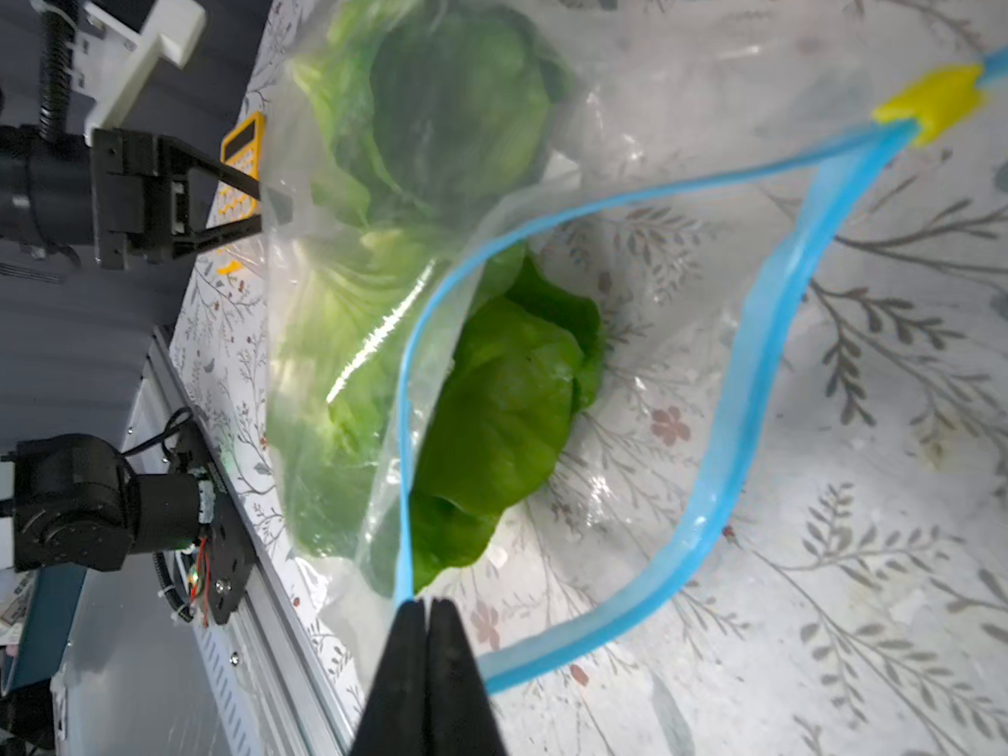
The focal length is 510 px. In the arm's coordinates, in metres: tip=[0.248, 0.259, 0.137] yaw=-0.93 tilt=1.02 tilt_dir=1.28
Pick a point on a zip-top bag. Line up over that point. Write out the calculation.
Zip-top bag: at (657, 129)
Spot straight below the gripper: (679, 572)
Error right in the picture ~ 0.012 m, ignoring height (the point only appears left of the landing spot because of the viewpoint)
Error up in the picture ~ 0.162 m
Picture right, in the arm's axes = (cos(yaw), sin(yaw)) = (cos(-0.93), sin(-0.93)) = (0.598, -0.802)
Picture up, in the arm's axes = (-sin(yaw), cos(yaw)) = (0.802, 0.598)
Move = error right * picture right + error up * picture up = 0.012 * (0.598, -0.802) + 0.162 * (0.802, 0.598) = (0.137, 0.087) m
Target = tip + move = (0.248, 0.259) + (0.137, 0.087) = (0.385, 0.346) m
Length of the move = sqrt(0.137**2 + 0.087**2) = 0.162 m
Lined up to begin with (within 0.02 m)? 0.162 >= 0.02, so no
